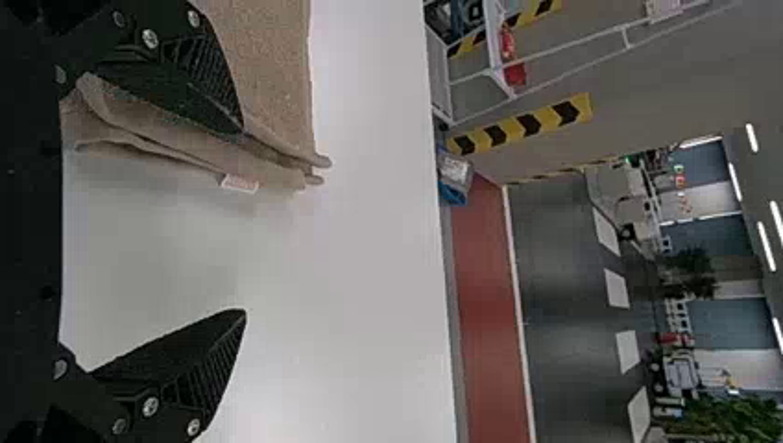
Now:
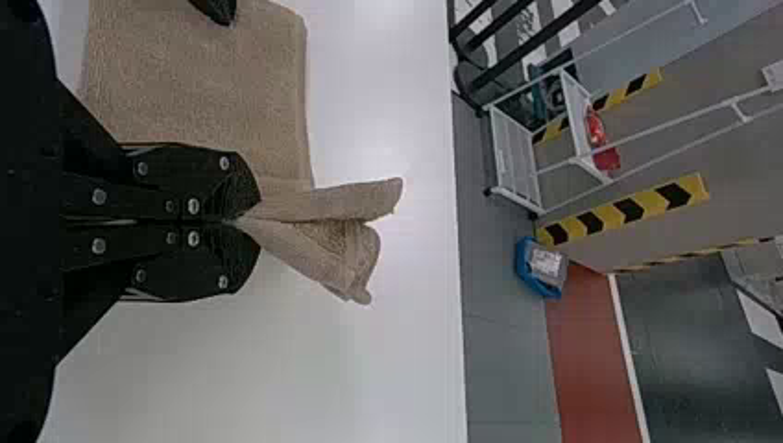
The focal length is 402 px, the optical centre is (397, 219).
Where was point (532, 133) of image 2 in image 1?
[448, 47]
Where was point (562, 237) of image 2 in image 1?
[469, 148]
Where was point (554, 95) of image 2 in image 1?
[471, 9]
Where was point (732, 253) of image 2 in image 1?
[594, 174]
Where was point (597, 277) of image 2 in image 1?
[493, 188]
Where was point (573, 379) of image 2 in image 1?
[470, 273]
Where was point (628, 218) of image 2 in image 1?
[528, 132]
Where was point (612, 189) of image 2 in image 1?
[515, 104]
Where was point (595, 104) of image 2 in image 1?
[508, 21]
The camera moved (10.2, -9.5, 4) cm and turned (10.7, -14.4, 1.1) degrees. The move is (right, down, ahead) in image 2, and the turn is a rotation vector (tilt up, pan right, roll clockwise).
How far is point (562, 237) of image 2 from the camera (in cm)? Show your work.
In image 1: (469, 148)
Lens distortion: small
Without the rotation = (469, 148) rotated by (-10.7, 14.4, -1.1) degrees = (578, 219)
Parallax in y = 219 − 237 = -18 px
Pixels from centre = 219 − 219 = 0 px
Depth = (focal length × move down − pixels from centre × move ahead) ÷ parallax = (402 × (-9.5) − 0 × 4) ÷ (-18) = (-3819 − 0) ÷ (-18) = -3819 ÷ (-18) = 212.2 cm
